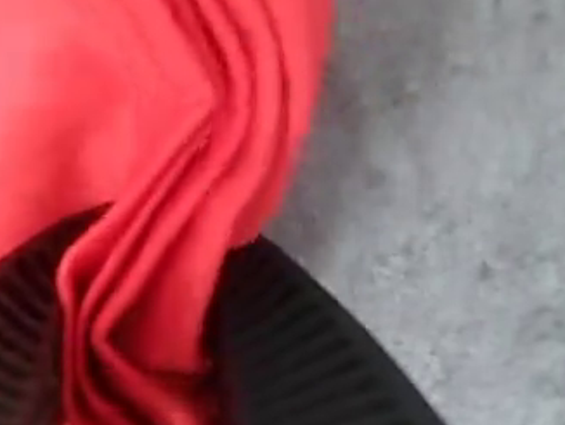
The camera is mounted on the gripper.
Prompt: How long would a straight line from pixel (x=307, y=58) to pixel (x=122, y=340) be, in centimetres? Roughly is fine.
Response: 5 centimetres.

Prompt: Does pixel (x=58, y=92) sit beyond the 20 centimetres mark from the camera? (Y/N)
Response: N.

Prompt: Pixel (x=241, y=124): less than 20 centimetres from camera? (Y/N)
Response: Y.

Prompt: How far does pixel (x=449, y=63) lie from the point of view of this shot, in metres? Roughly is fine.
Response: 0.12 metres.

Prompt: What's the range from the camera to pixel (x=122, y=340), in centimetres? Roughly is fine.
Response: 11 centimetres.

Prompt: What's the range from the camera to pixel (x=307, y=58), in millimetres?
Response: 106 millimetres.

